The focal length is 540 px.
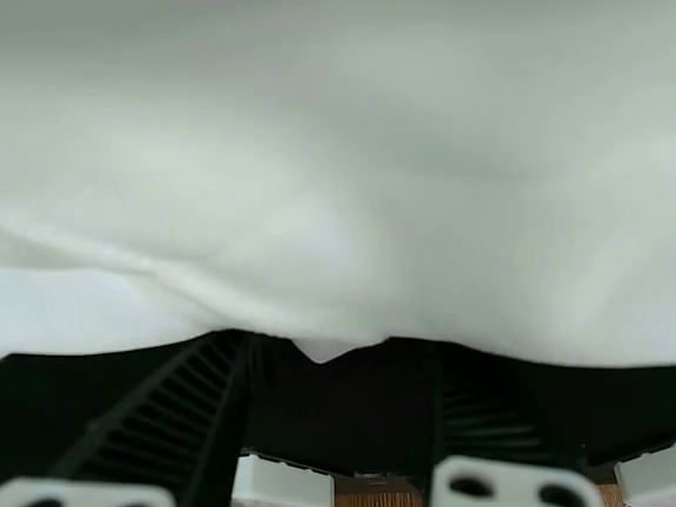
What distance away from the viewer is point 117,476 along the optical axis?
99 mm

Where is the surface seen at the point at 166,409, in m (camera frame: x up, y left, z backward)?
(-0.034, 0.037, -0.116)

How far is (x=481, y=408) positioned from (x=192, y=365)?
0.068 m

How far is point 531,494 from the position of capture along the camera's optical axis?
0.096m

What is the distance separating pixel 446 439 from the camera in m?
0.109

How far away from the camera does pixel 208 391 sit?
12.5 centimetres

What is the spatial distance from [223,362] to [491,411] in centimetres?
6.4

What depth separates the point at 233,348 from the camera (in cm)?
14.2

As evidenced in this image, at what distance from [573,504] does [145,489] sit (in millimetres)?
75

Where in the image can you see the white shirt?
(330, 151)

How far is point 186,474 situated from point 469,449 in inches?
2.19

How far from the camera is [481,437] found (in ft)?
0.359

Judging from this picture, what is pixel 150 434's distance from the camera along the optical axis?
0.110 meters

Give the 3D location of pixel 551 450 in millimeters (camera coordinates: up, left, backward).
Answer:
(-38, -41, -107)

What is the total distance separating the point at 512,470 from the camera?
0.100 meters
